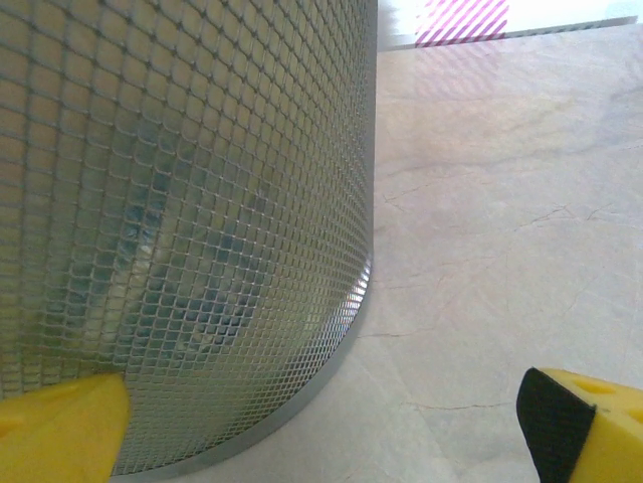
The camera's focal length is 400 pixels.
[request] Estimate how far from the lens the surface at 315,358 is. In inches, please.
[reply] 6.2 in
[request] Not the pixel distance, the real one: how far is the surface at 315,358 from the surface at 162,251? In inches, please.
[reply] 3.6 in
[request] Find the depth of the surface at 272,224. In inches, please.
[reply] 4.0 in
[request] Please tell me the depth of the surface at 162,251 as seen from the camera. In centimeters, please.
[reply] 8.3 cm
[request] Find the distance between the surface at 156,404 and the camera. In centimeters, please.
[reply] 10.7 cm
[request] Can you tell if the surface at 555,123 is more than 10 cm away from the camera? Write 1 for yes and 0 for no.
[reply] 1
